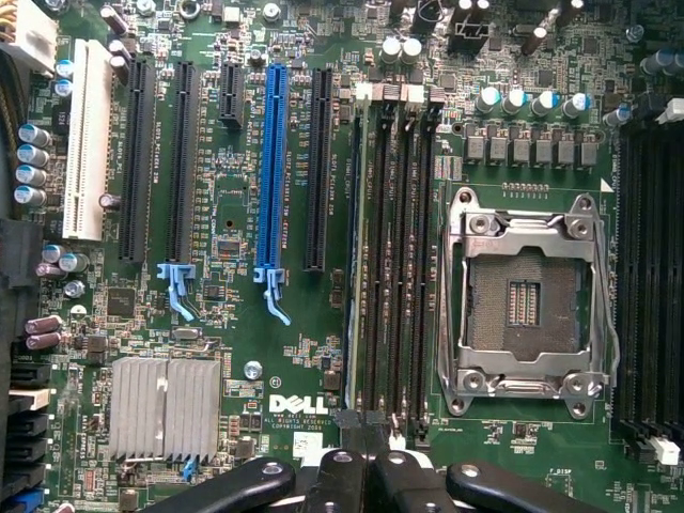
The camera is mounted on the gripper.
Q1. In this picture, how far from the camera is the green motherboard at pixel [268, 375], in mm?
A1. Roughly 190 millimeters.

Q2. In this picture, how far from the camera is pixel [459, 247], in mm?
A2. Roughly 191 millimeters.

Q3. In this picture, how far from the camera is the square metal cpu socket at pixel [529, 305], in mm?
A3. Roughly 191 millimeters.

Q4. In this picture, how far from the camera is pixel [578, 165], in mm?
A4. Roughly 192 millimeters.

